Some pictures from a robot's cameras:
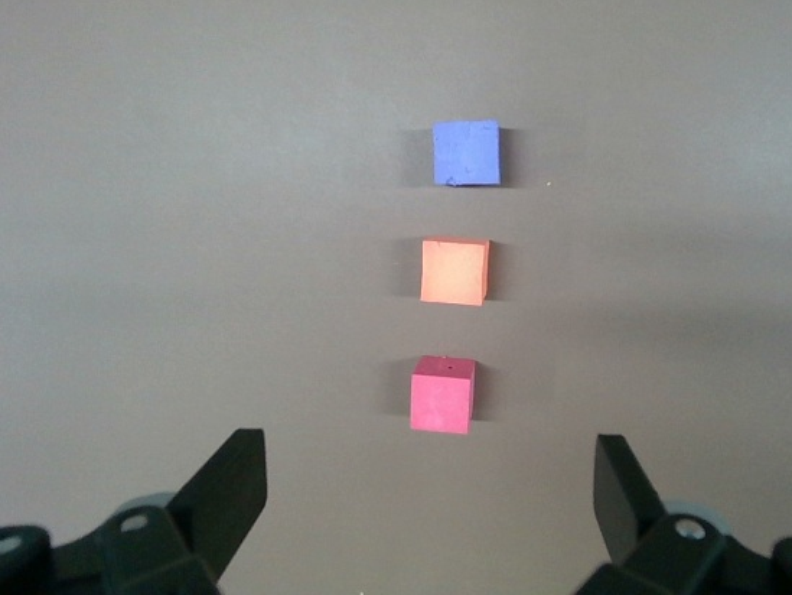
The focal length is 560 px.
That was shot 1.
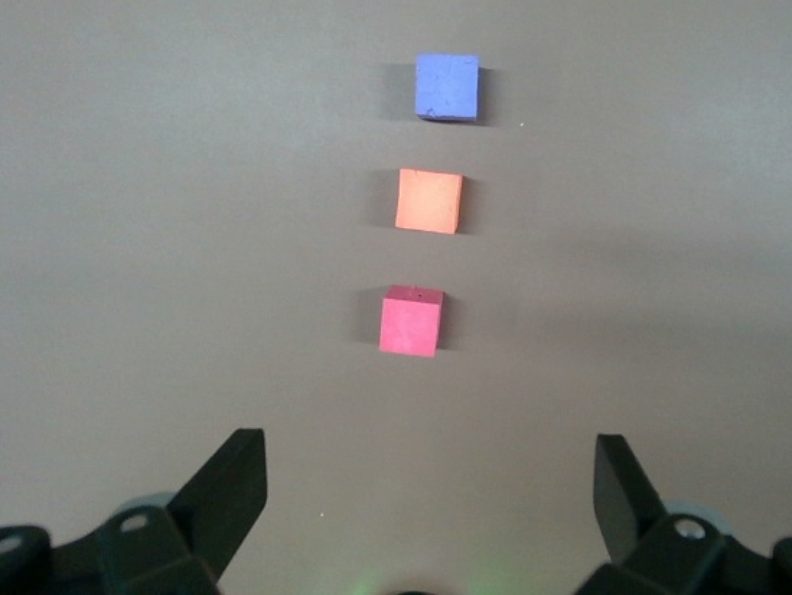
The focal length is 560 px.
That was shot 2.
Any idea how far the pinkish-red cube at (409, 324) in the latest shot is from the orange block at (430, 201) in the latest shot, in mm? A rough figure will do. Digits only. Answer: 132
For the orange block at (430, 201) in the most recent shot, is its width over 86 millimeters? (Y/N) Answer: N
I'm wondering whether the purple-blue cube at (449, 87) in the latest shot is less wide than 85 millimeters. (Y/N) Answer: Y
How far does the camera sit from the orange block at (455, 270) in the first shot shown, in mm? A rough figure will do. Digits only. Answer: 552
